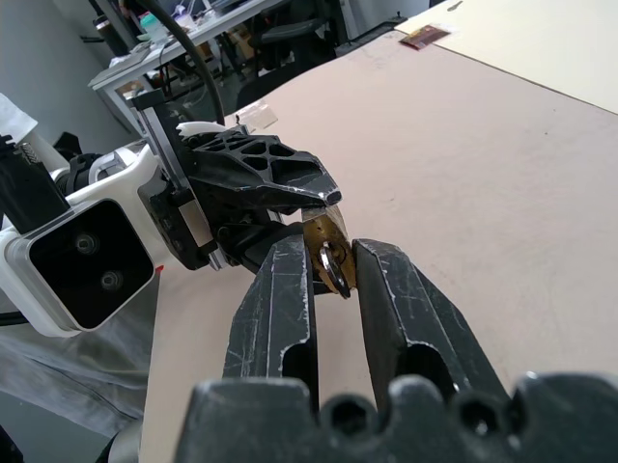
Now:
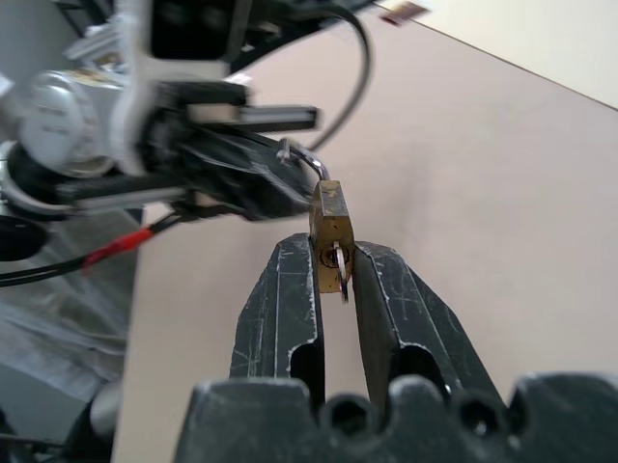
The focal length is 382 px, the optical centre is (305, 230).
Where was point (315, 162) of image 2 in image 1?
moved
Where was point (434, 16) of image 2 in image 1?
[456, 39]
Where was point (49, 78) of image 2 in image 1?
moved
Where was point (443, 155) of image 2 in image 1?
[478, 189]
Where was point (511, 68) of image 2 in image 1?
[545, 93]
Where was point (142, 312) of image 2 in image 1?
[160, 359]
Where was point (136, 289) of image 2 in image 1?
[154, 334]
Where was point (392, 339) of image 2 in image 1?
on the gripper
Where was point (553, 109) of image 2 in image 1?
[599, 137]
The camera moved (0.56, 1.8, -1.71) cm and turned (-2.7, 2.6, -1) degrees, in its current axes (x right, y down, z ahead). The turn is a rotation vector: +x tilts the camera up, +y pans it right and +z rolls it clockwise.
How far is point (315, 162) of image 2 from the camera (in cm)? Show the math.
In image 1: it moved, so can't triangulate
Depth by eye ≈ 13.1 cm
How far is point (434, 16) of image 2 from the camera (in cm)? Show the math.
In image 1: (456, 39)
Lens distortion: small
Without the rotation = (456, 39) rotated by (2.7, -2.6, 1) degrees = (443, 22)
Shift in x = 443 - 434 = 9 px, too small to triangulate
Depth by eye ≈ 47.7 cm
